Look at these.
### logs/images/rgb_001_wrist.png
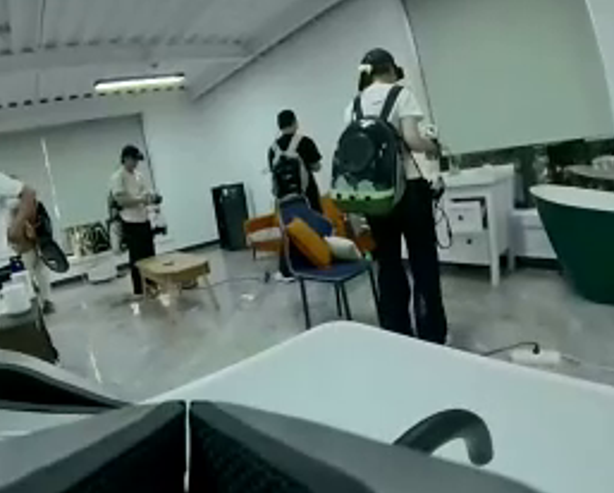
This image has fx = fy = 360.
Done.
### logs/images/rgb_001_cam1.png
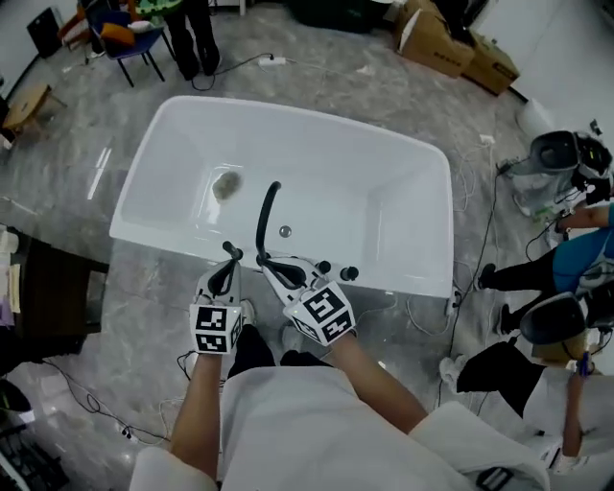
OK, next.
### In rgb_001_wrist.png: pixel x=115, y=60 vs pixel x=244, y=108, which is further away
pixel x=244, y=108

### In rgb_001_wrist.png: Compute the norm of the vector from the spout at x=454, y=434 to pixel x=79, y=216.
approximately 4.79 metres

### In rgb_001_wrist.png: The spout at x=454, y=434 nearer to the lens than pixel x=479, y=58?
yes

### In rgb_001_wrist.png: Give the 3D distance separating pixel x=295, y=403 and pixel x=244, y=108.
approximately 4.60 metres

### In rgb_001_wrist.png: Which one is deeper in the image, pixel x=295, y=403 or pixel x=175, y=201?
pixel x=175, y=201

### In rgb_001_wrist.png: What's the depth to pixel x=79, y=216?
approximately 3.98 metres

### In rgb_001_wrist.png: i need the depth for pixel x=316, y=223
approximately 2.43 metres

